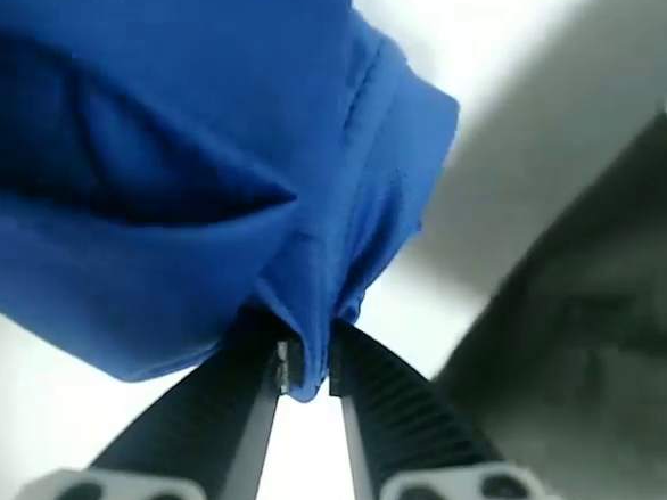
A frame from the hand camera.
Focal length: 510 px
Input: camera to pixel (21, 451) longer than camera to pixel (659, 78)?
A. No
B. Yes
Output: B
